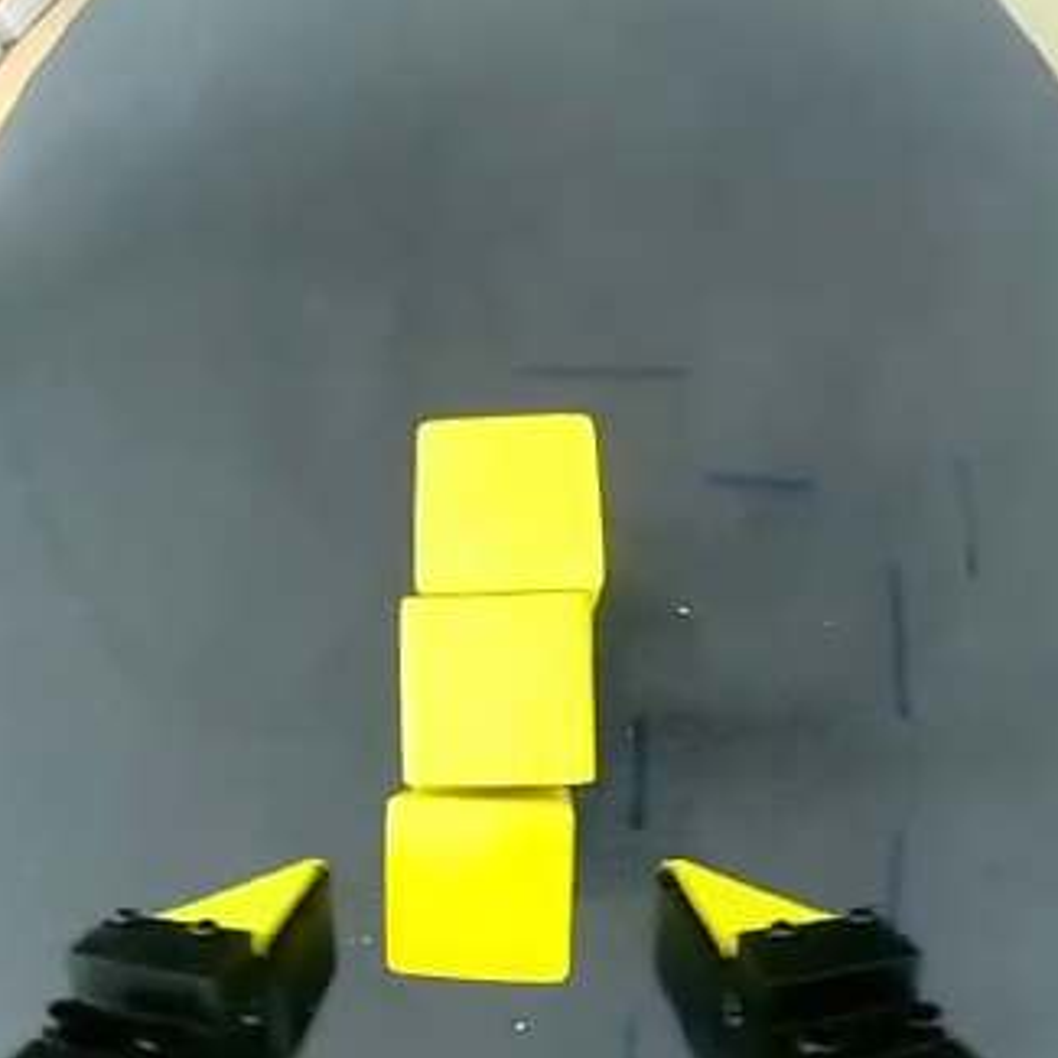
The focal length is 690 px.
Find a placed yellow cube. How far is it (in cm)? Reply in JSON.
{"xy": [493, 672], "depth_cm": 10.7}
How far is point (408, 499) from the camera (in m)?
0.203
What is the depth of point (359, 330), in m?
0.212
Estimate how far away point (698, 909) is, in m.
0.095
